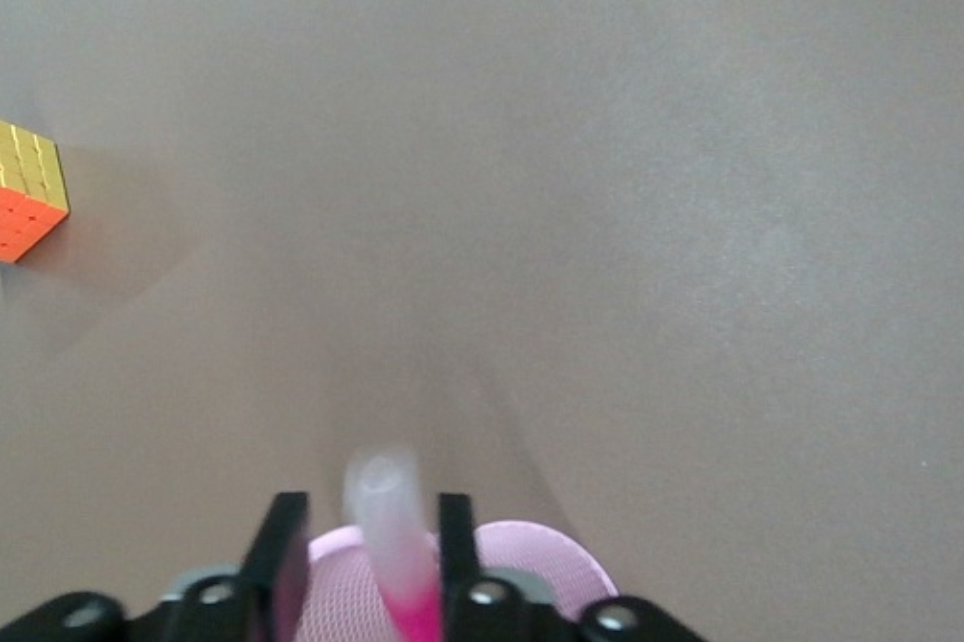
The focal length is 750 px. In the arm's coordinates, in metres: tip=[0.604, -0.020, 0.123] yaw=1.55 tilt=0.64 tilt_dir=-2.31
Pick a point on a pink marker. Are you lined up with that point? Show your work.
Pink marker: at (395, 554)
Spot straight below the gripper: (430, 561)
Offset right in the image ≈ -0.006 m
Offset up in the image ≈ 0.002 m
Image right, in the arm's axes = (cos(yaw), sin(yaw)) = (cos(1.55), sin(1.55)) = (0.021, 1.000)
Image up, in the arm's axes = (-sin(yaw), cos(yaw)) = (-1.000, 0.021)
Move = offset right × image right + offset up × image up = -0.006 × (0.021, 1.000) + 0.002 × (-1.000, 0.021) = (-0.002, -0.006) m
Goal = tip + move = (0.604, -0.020) + (-0.002, -0.006) = (0.602, -0.026) m
Length of the move = √((-0.002)² + (-0.006)²) = 0.006 m
Lined up (within 0.02 m)? 0.006 < 0.02, so yes
